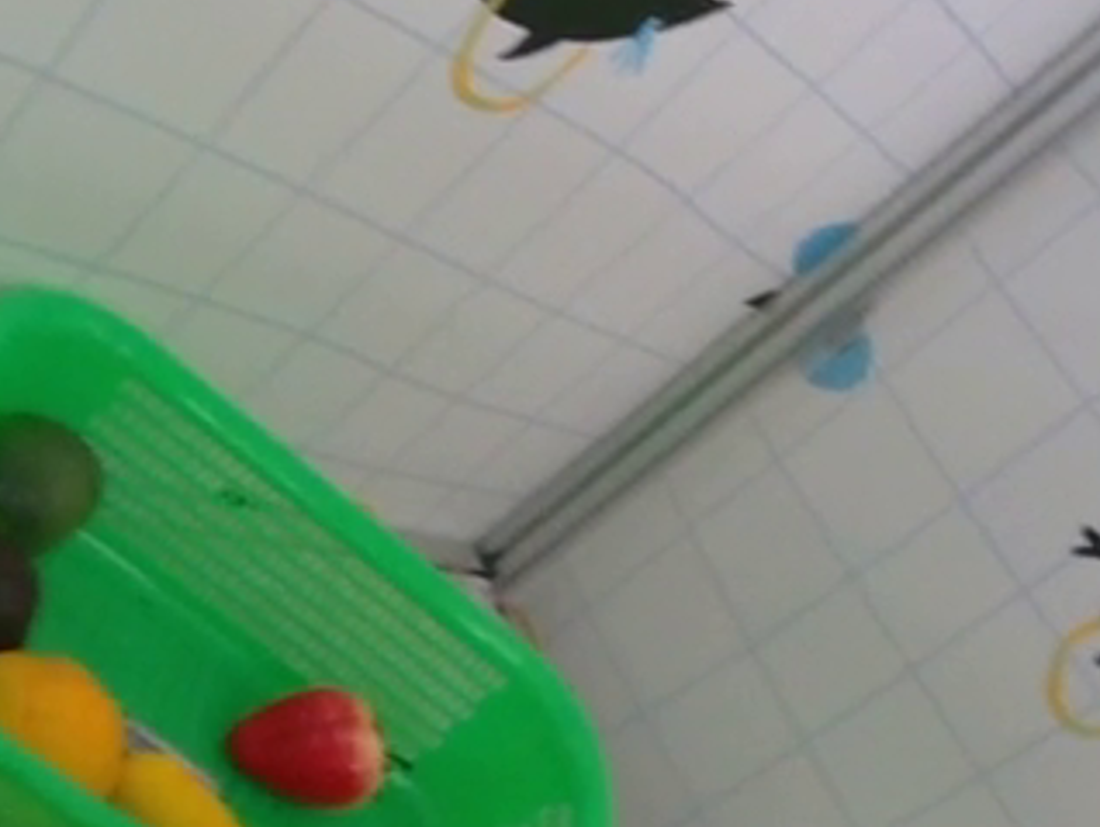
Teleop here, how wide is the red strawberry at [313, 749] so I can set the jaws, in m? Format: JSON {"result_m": 0.073}
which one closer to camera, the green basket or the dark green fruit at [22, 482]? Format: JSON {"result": "dark green fruit"}
